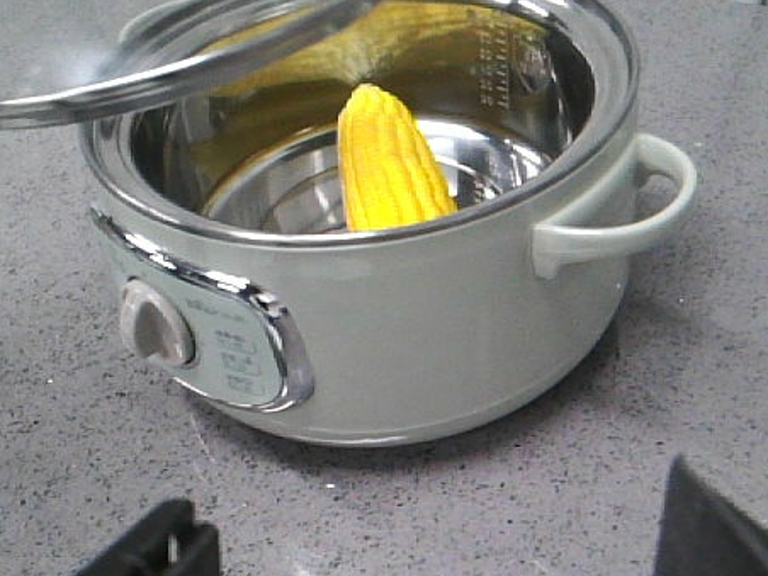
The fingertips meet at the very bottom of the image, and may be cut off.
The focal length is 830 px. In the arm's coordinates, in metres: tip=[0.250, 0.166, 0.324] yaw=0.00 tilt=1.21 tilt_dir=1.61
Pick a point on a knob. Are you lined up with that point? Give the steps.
Knob: pixel (155, 333)
Spot straight below the gripper: below the image
Gap right in the image ≈ -0.119 m
Gap up in the image ≈ 0.180 m
Image right, in the arm's axes = (cos(yaw), sin(yaw)) = (cos(0.00), sin(0.00)) = (1.000, 0.000)
Image up, in the arm's axes = (-sin(yaw), cos(yaw)) = (0.000, 1.000)
Move = gap right × image right + gap up × image up = -0.119 × (1.000, 0.000) + 0.180 × (0.000, 1.000) = (-0.119, 0.180) m
New position = tip + move = (0.250, 0.166) + (-0.119, 0.180) = (0.131, 0.346) m
Length of the move = √((-0.119)² + 0.180²) = 0.216 m
Lined up (within 0.02 m)? 0.216 ≥ 0.02, so no
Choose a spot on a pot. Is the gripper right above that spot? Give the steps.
Pot: pixel (332, 335)
Spot straight below the gripper: below the image
Gap right in the image ≈ -0.046 m
Gap up in the image ≈ 0.163 m
Image right, in the arm's axes = (cos(yaw), sin(yaw)) = (cos(0.00), sin(0.00)) = (1.000, 0.000)
Image up, in the arm's axes = (-sin(yaw), cos(yaw)) = (0.000, 1.000)
Move = gap right × image right + gap up × image up = -0.046 × (1.000, 0.000) + 0.163 × (0.000, 1.000) = (-0.046, 0.163) m
New position = tip + move = (0.250, 0.166) + (-0.046, 0.163) = (0.204, 0.329) m
Length of the move = √((-0.046)² + 0.163²) = 0.169 m
Lined up (within 0.02 m)? 0.169 ≥ 0.02, so no
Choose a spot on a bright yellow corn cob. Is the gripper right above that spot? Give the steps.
Bright yellow corn cob: pixel (393, 180)
Spot straight below the gripper: below the image
Gap right in the image ≈ -0.024 m
Gap up in the image ≈ 0.254 m
Image right, in the arm's axes = (cos(yaw), sin(yaw)) = (cos(0.00), sin(0.00)) = (1.000, 0.000)
Image up, in the arm's axes = (-sin(yaw), cos(yaw)) = (0.000, 1.000)
Move = gap right × image right + gap up × image up = -0.024 × (1.000, 0.000) + 0.254 × (0.000, 1.000) = (-0.024, 0.254) m
New position = tip + move = (0.250, 0.166) + (-0.024, 0.254) = (0.226, 0.420) m
Length of the move = √((-0.024)² + 0.254²) = 0.255 m
Lined up (within 0.02 m)? 0.255 ≥ 0.02, so no
